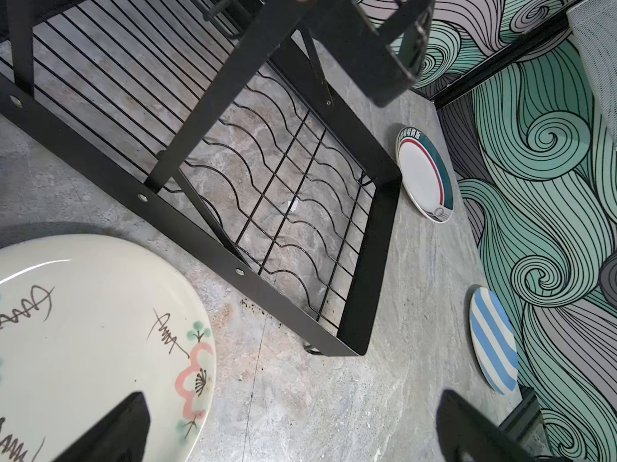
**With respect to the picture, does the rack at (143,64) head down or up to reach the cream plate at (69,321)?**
down

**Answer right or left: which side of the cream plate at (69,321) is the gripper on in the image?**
right

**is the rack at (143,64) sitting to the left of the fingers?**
Yes.

